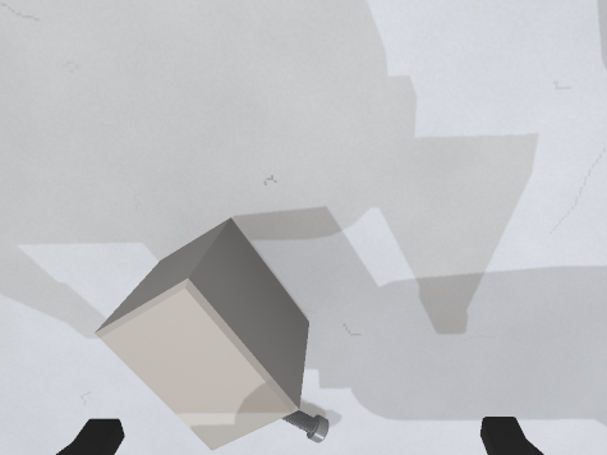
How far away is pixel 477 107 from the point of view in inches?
3.78

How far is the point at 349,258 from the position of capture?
0.372ft

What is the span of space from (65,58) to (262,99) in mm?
46

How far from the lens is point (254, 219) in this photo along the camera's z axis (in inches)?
4.38

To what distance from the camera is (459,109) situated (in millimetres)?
97

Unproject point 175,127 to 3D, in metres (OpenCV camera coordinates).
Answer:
(-0.031, -0.025, 0.104)

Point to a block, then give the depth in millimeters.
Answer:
[214, 336], 83 millimeters

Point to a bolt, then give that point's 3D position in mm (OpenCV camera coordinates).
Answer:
(309, 424), at (2, 63, 130)

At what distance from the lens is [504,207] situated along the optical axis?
4.11 inches

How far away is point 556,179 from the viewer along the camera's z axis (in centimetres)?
10.1

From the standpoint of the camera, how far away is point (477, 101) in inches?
3.76

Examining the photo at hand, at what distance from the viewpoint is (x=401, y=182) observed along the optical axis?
0.10 metres

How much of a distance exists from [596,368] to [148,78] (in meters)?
0.15

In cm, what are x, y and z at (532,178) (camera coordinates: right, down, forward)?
(5.8, -1.3, 10.1)
